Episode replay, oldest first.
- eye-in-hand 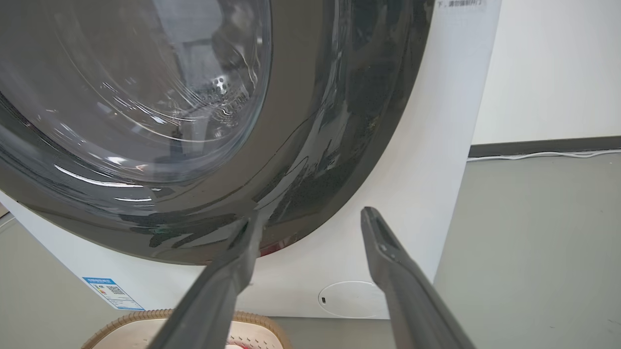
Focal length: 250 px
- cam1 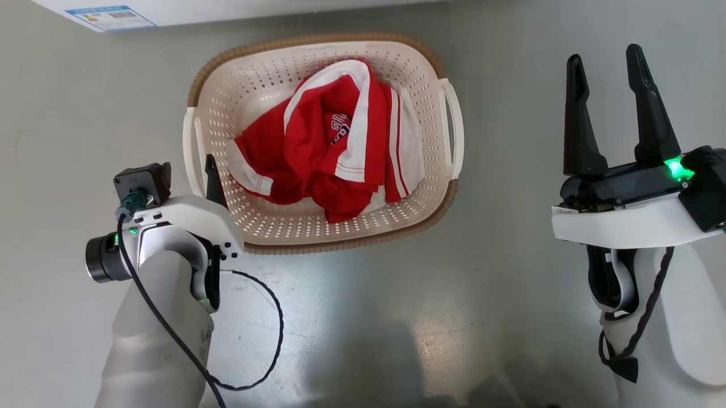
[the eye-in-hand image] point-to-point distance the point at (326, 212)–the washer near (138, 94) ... 0.223 metres
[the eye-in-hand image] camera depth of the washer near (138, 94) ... 0.242 metres
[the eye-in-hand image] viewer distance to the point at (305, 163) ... 0.189 metres
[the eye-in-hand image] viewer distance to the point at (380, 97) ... 0.143 metres
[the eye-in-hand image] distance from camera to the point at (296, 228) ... 0.233 metres
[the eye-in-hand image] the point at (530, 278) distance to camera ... 0.449 metres
